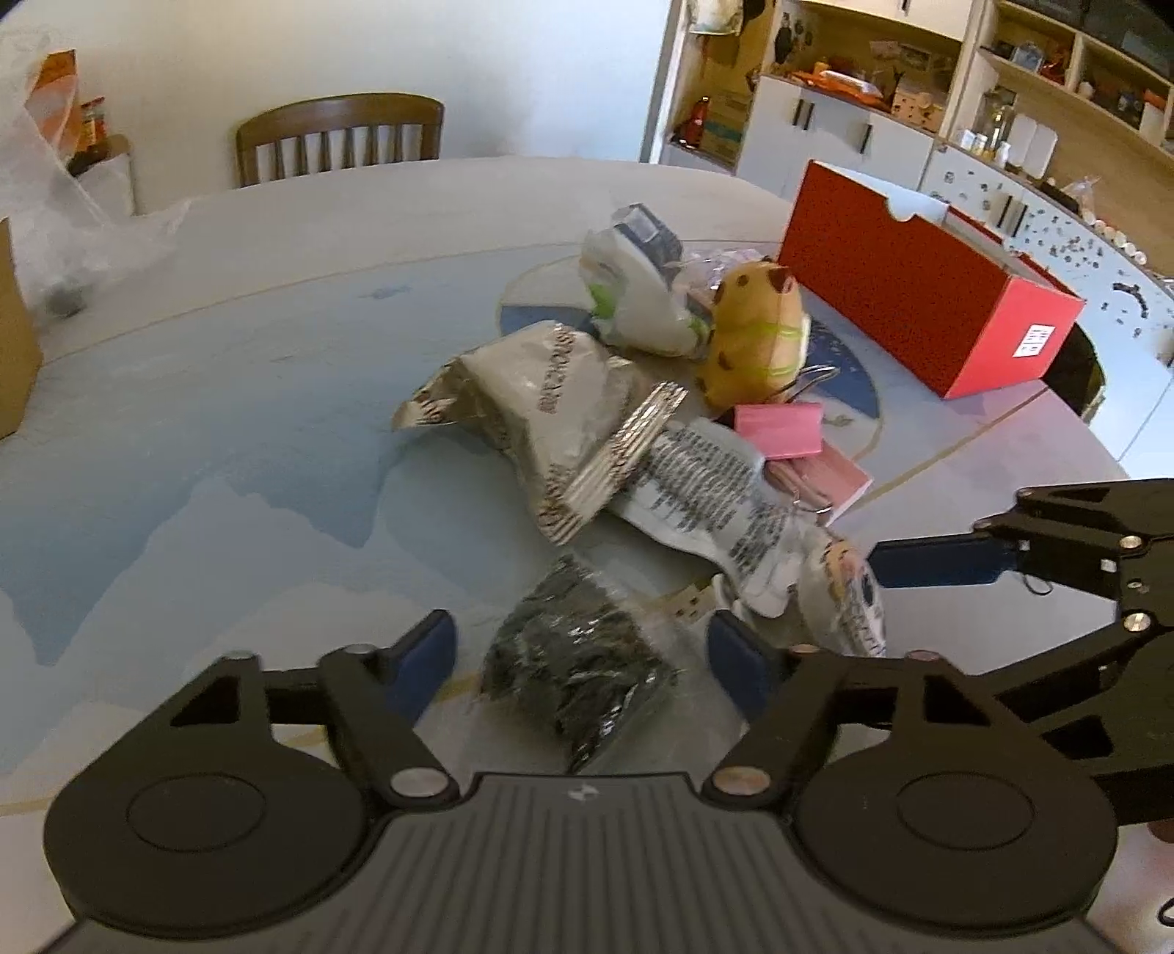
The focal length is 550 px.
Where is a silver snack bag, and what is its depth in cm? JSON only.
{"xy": [572, 412], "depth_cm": 19.4}
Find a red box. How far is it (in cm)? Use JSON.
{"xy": [972, 316], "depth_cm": 29.5}
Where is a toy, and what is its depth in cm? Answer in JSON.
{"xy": [756, 356], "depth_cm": 23.8}
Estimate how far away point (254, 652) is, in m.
0.148
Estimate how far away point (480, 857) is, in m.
0.048
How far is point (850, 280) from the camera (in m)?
0.385
